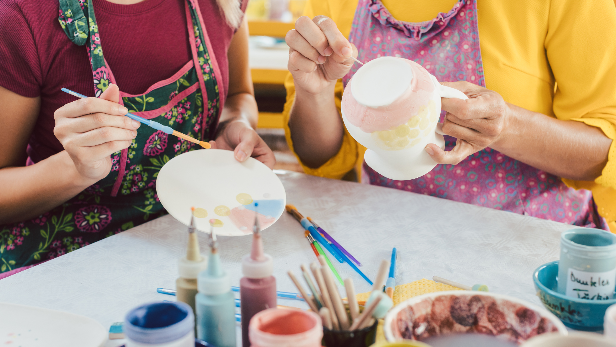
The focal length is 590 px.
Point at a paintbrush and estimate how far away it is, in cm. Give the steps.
Position in the image: (151, 124)
Edge pixels: (62, 88), (211, 146)
Size in pixels = √((211 - 62)² + (146 - 88)²) = 160 px
True size ≈ 19.3 cm
Distance from the camera = focal length × true size / size in pixels = 590 × 19.3 / 160 = 71.2 cm
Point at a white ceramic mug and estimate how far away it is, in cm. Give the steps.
Position in the image: (395, 116)
Edge pixels: (383, 57), (409, 179)
Size in pixels = √((409 - 383)² + (179 - 57)²) = 125 px
True size ≈ 13.3 cm
Distance from the camera = focal length × true size / size in pixels = 590 × 13.3 / 125 = 62.8 cm
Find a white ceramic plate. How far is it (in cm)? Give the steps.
Position in the image: (220, 191)
Edge pixels: (157, 180), (285, 203)
Size in pixels = √((285 - 157)² + (203 - 180)²) = 130 px
True size ≈ 16.8 cm
Distance from the camera = focal length × true size / size in pixels = 590 × 16.8 / 130 = 76.2 cm
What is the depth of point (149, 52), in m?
0.87
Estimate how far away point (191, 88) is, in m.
0.91
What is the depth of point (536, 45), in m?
0.86
